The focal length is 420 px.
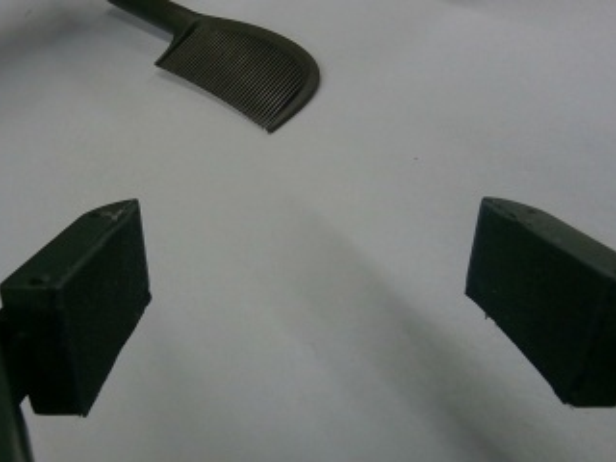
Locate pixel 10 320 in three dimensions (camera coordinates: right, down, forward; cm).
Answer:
(-4.8, 1.5, 6.4)

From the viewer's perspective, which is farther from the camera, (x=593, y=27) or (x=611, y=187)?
(x=593, y=27)

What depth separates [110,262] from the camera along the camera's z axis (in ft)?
0.263

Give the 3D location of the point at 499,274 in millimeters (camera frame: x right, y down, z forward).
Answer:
(42, 10, 96)

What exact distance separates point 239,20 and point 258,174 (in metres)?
0.132

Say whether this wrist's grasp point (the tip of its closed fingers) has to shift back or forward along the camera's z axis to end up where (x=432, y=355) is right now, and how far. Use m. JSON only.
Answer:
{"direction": "forward", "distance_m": 0.019}

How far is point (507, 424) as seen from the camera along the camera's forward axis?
0.118m

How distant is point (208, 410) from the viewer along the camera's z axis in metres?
0.138

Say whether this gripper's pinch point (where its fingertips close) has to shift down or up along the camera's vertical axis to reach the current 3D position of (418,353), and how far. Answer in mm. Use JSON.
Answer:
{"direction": "down", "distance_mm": 30}

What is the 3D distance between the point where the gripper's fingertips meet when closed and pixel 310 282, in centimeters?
4.4

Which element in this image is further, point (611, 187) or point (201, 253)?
point (201, 253)

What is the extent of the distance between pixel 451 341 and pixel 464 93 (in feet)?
0.366

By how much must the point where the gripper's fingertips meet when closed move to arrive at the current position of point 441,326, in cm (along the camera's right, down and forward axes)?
(4.2, 2.2, 2.3)

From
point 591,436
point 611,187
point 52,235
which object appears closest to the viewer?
point 591,436

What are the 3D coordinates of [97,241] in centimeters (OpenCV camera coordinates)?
(-4.0, 0.2, 7.7)

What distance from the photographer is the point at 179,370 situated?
0.488 ft

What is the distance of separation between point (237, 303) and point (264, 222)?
37 millimetres

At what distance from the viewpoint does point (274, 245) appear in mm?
168

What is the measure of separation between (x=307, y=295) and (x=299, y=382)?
0.100ft

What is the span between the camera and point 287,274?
0.524 feet

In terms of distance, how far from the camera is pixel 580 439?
11.2 centimetres

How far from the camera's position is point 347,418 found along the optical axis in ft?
0.419

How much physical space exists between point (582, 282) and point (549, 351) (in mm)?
17

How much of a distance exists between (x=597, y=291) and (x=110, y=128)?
0.243 m

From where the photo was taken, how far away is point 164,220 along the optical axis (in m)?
0.189

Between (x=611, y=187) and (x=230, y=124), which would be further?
(x=230, y=124)

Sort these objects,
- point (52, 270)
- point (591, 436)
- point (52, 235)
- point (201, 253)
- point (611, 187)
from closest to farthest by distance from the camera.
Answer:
1. point (52, 270)
2. point (591, 436)
3. point (611, 187)
4. point (201, 253)
5. point (52, 235)
